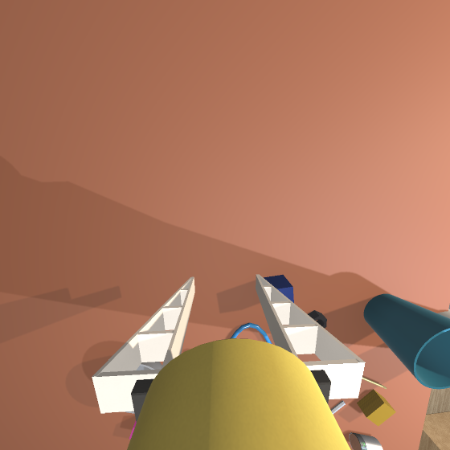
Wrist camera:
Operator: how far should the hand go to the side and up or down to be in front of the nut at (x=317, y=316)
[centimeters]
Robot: 15.0 centimetres right and 10.4 centimetres down
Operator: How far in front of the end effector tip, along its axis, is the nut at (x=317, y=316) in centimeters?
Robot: ~6.8 centimetres
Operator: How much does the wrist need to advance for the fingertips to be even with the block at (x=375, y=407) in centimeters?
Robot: ~5.9 centimetres
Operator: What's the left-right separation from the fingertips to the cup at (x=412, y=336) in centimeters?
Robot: 23.4 centimetres right
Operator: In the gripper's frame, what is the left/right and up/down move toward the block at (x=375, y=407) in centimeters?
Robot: 27.4 centimetres right and 29.2 centimetres down
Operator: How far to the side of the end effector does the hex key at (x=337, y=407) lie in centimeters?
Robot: 21.8 centimetres right
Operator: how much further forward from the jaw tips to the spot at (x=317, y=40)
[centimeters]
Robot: ~8.9 centimetres
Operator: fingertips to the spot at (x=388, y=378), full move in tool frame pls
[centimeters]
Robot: 31.2 centimetres right, 25.6 centimetres down and 8.0 centimetres forward
